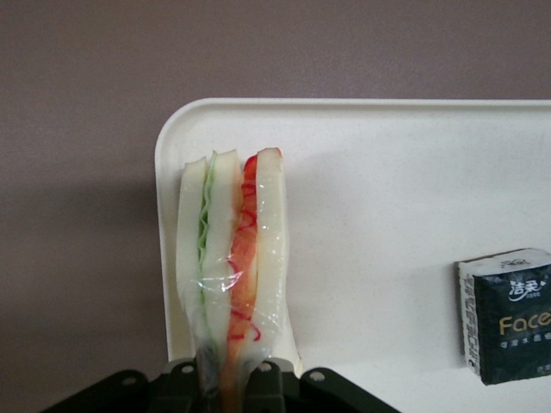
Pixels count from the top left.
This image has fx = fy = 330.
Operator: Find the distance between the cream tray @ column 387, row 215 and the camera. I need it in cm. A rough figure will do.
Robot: Approx. 21 cm
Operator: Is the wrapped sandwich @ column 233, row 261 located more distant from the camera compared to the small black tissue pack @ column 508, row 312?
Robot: No
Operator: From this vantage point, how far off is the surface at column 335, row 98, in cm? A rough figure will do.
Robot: Approx. 20 cm
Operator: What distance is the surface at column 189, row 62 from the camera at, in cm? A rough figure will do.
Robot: Approx. 19 cm
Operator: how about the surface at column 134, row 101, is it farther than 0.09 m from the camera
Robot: Yes
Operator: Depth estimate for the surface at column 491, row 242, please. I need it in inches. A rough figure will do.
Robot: Approx. 9 in
